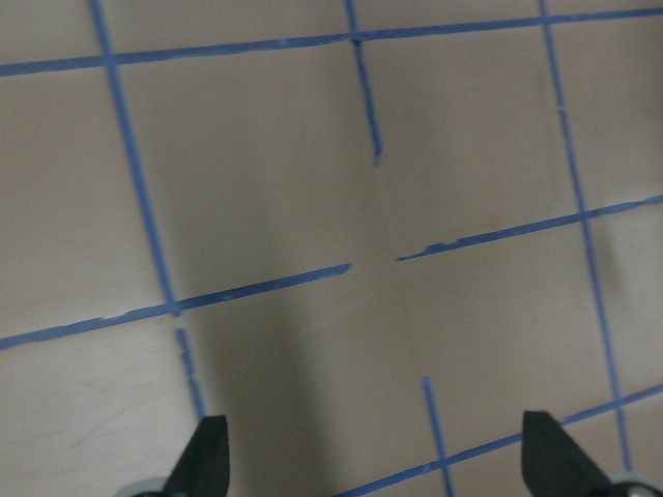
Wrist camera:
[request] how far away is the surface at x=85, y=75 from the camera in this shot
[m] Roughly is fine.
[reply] 0.44 m.
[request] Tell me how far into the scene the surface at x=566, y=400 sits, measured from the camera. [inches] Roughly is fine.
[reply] 23 in.
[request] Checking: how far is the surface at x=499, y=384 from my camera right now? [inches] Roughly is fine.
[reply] 22 in.
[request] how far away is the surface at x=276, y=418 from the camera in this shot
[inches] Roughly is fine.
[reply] 20 in.
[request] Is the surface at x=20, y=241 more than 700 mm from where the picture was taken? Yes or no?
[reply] No.
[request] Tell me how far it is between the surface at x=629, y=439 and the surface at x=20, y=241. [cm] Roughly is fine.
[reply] 73 cm.
